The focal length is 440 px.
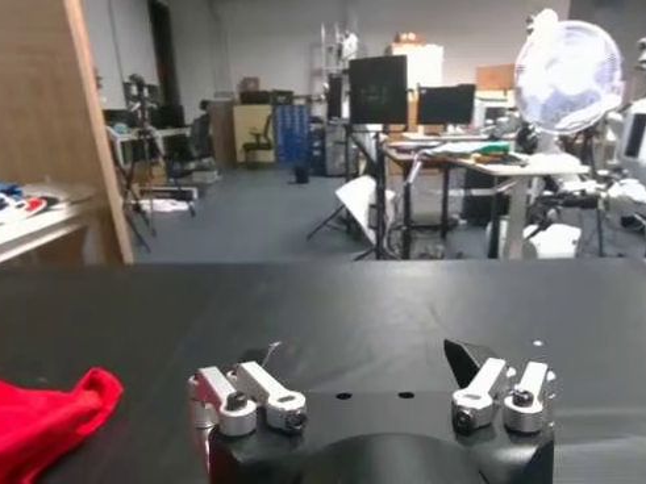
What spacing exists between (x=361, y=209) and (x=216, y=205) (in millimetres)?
2142

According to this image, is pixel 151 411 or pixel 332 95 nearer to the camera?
pixel 151 411

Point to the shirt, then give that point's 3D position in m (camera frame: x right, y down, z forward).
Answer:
(0,422), at (-0.216, 0.122, 0.297)

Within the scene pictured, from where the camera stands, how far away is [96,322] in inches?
19.51

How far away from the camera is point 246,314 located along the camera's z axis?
49.9 cm

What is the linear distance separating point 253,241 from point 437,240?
1.483 meters

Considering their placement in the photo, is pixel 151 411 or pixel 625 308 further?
pixel 625 308

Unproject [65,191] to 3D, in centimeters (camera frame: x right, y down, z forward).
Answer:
(-69.4, -13.6, 119.7)

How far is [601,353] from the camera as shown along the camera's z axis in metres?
0.388

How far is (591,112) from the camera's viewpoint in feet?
4.465

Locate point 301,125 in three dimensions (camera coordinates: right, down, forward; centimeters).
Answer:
(-36.0, -204.4, 768.9)

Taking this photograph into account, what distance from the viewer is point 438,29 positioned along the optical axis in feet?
23.482

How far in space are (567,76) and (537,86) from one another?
9.3 centimetres

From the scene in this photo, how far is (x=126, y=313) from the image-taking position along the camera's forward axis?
0.513 m

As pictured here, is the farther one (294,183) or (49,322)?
(294,183)

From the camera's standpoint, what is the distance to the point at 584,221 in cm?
350.3

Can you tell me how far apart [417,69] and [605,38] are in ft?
17.328

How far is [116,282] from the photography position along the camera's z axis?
608 mm
